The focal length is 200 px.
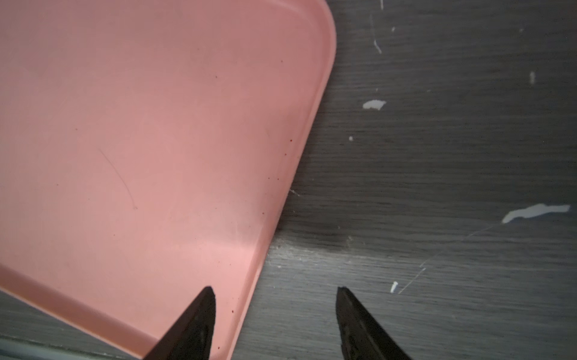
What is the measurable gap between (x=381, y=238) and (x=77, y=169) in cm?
21.4

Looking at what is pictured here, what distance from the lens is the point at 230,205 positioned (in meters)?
0.14

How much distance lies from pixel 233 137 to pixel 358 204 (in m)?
0.09

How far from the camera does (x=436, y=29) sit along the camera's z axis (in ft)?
0.36

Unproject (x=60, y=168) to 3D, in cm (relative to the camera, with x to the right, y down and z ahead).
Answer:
(-15.8, -0.9, 14.6)

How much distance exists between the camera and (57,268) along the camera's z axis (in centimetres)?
16.8

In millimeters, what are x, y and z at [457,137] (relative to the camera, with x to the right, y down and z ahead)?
(104, -24, 116)

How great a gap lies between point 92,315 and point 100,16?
0.696 ft

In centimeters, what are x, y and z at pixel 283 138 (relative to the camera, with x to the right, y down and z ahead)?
(0.3, -2.5, 12.3)

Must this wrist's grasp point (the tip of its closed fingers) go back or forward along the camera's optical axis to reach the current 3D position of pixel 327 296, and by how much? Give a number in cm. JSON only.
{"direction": "forward", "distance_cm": 4.8}

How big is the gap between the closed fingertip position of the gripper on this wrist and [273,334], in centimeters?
8.4

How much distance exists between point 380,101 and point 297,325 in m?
0.15

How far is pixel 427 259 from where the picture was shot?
129 mm

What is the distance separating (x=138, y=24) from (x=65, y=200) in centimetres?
13.0

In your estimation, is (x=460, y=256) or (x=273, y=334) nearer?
(x=460, y=256)

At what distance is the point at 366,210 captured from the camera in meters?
0.13

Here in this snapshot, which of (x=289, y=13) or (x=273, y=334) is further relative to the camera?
(x=273, y=334)

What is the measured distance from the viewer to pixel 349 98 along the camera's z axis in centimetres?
11.9

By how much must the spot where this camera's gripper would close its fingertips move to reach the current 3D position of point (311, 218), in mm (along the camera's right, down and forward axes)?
(24, -27, 41)

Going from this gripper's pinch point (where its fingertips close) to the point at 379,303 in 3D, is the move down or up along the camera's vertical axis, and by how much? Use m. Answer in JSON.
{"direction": "down", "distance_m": 0.028}

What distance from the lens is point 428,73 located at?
0.370ft

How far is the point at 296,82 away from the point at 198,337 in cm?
12.3

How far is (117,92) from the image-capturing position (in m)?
0.13

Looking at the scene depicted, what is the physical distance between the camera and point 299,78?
116 mm
